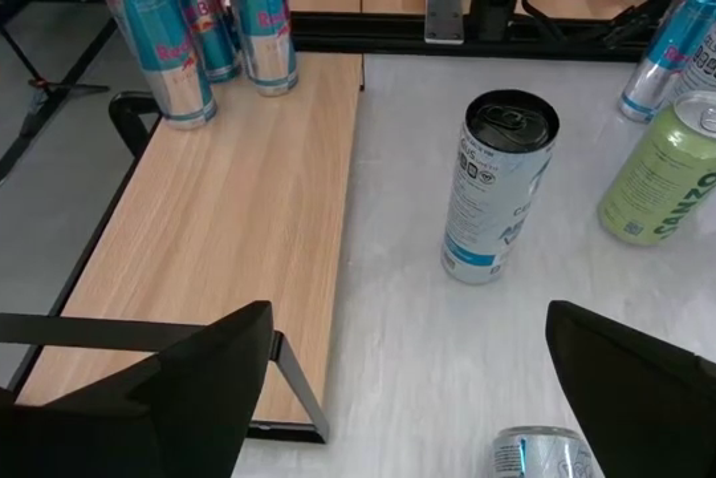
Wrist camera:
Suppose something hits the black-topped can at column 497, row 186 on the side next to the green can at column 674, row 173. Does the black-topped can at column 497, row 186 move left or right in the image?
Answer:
left
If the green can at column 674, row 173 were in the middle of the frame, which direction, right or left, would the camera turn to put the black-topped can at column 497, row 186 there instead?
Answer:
left
